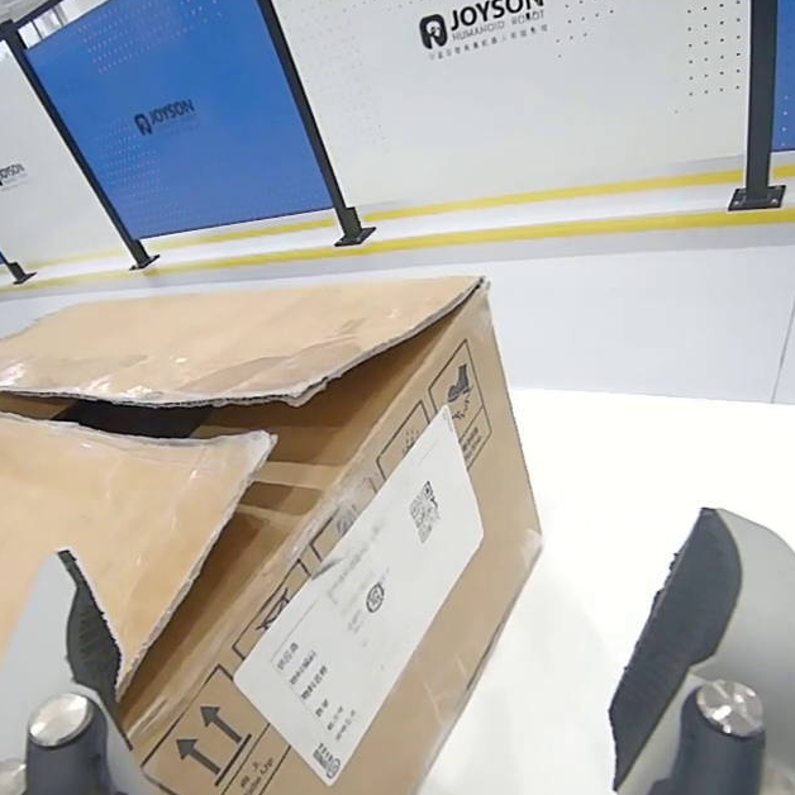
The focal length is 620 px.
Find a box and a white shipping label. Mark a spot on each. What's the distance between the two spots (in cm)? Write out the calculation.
Box: at (296, 463), depth ~ 20.1 cm
White shipping label: at (329, 658), depth ~ 20.1 cm
Difference in the image plane ~ 6.4 cm
Depth difference = 20.1 - 20.1 = 0.0 cm
Distance = sqrt(difference in the image plane**2 + depth difference**2) = sqrt(6.4**2 + 0.0**2) = 6.4 cm
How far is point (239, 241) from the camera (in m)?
2.86
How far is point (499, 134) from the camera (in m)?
2.04
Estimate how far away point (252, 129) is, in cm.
236.5
